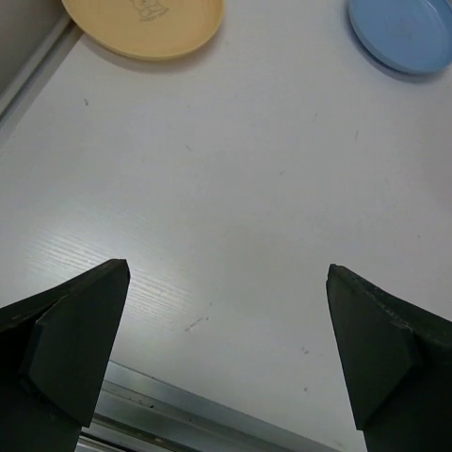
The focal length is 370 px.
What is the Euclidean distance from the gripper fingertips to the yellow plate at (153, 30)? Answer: The gap is 422 mm.
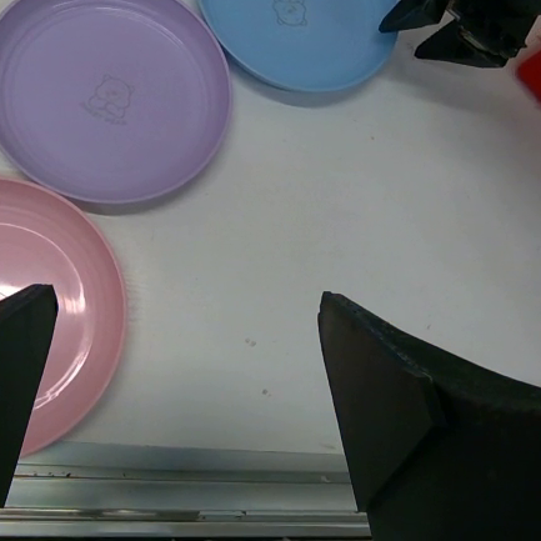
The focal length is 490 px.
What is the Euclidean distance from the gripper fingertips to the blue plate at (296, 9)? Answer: The gap is 408 mm.
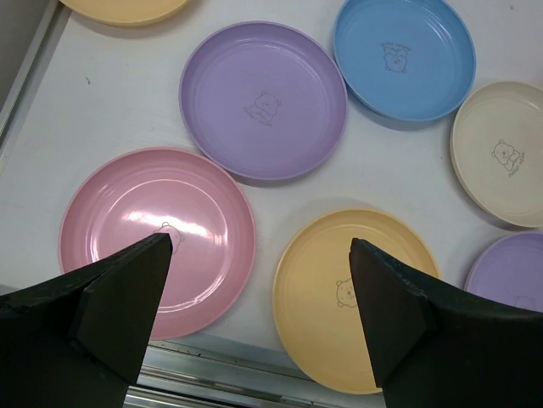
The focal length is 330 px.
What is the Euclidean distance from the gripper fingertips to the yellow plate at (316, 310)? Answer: The gap is 255 mm.
